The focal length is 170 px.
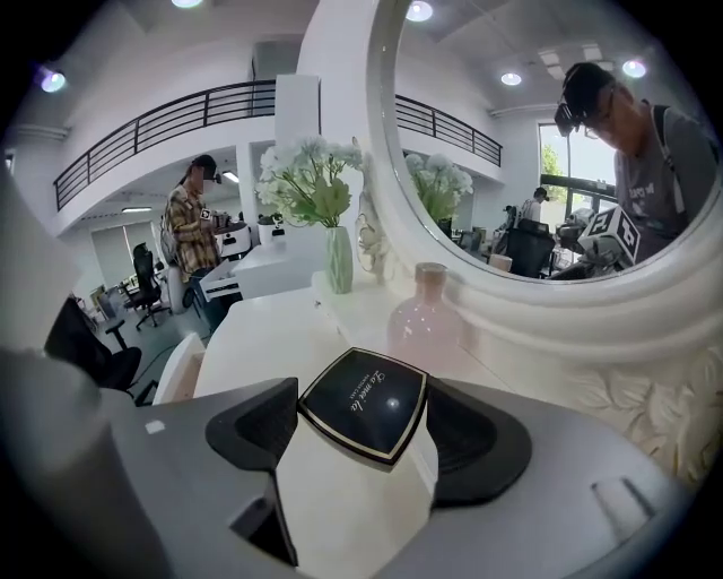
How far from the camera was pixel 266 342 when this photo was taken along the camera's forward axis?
0.35 m

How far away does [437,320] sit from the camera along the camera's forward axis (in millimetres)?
164

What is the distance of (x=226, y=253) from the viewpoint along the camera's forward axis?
1.97 metres

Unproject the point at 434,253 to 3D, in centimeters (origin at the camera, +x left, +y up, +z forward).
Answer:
(-9.7, 5.4, 21.1)

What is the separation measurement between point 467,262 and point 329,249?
22.3 cm

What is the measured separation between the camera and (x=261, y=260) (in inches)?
42.82

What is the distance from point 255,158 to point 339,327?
3874 mm

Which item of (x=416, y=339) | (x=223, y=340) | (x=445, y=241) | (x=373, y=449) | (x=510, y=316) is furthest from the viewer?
(x=223, y=340)

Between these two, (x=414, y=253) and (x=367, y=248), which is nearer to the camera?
(x=414, y=253)

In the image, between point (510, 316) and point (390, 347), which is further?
point (390, 347)

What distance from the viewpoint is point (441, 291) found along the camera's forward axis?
0.16 meters

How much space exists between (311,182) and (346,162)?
0.258ft

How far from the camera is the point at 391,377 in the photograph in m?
0.10

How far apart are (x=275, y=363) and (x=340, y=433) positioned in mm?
284

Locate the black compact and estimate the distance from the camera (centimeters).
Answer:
[365, 402], 8.5 centimeters

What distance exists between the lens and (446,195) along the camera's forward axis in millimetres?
344

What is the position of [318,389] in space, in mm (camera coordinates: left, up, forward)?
(25, -56, 91)

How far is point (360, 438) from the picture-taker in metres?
0.07
